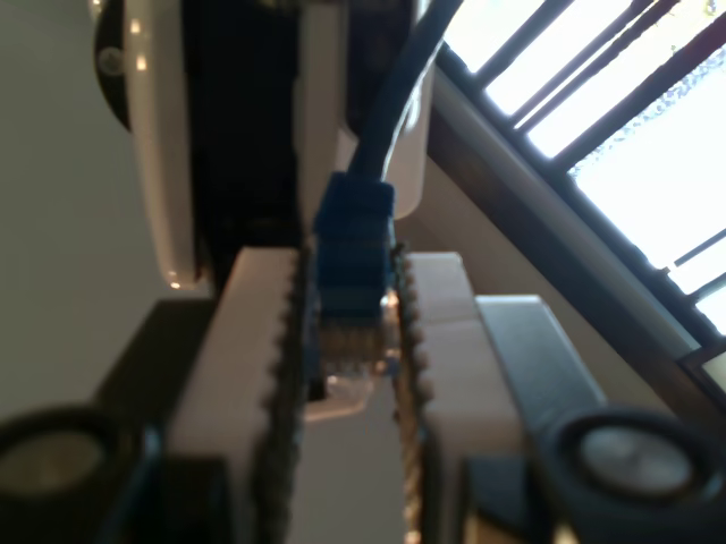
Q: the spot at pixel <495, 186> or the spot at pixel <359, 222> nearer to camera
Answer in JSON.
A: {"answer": "spot at pixel <359, 222>"}
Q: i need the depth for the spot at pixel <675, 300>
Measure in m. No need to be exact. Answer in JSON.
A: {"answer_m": 2.6}
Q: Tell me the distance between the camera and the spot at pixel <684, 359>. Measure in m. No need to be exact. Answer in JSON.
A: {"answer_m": 2.6}
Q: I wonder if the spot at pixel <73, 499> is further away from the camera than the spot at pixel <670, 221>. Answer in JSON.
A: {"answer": false}
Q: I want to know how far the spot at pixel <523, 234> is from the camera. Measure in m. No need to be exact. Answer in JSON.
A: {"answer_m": 2.6}
